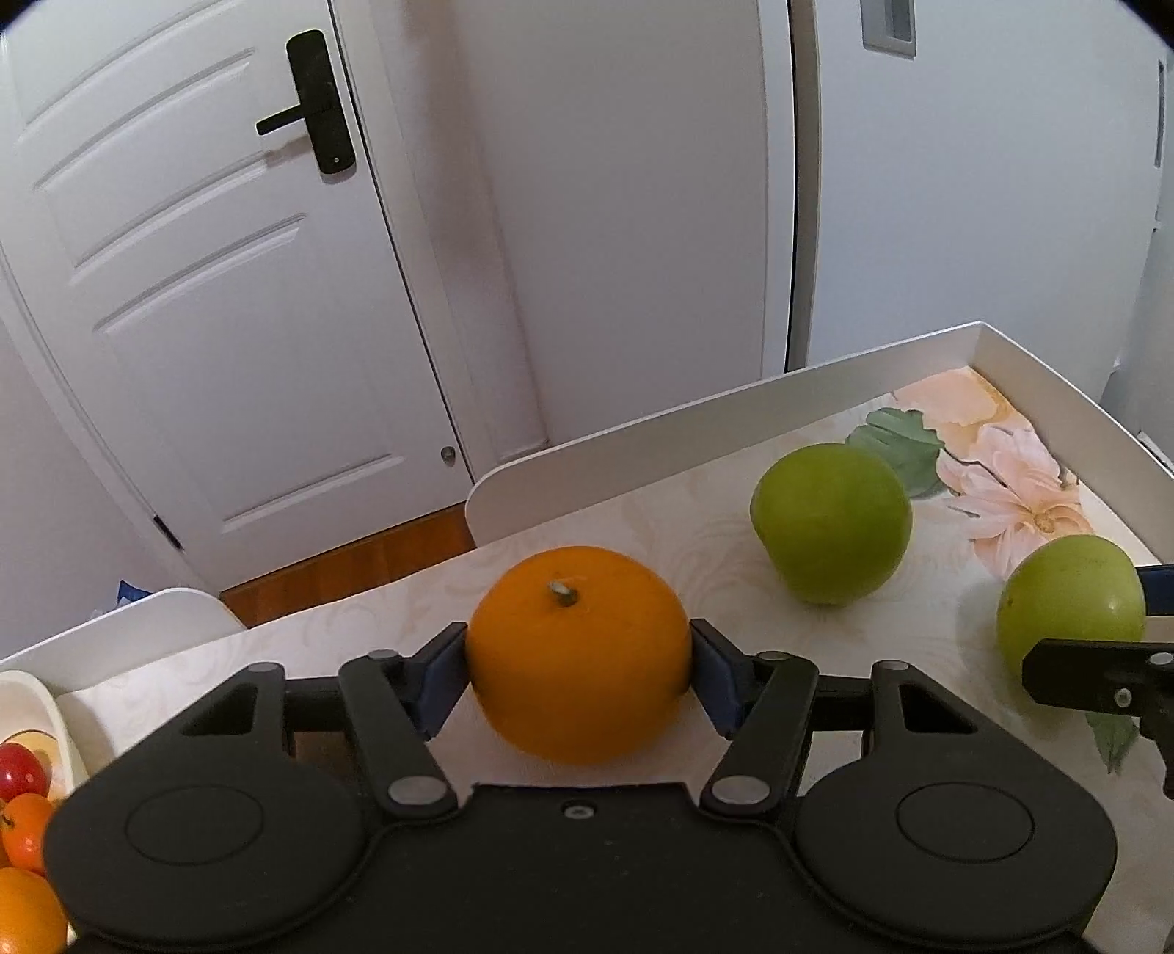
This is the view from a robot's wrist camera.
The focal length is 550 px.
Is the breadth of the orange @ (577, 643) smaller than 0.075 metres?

Yes.

